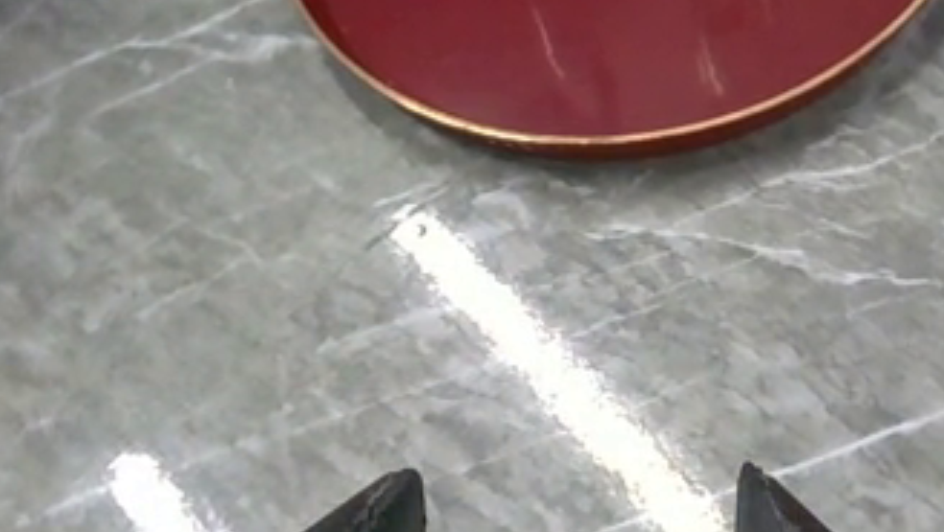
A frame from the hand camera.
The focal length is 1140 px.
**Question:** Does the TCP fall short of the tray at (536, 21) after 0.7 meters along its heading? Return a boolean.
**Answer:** false

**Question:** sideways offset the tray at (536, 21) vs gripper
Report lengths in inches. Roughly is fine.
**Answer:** 1 inch left

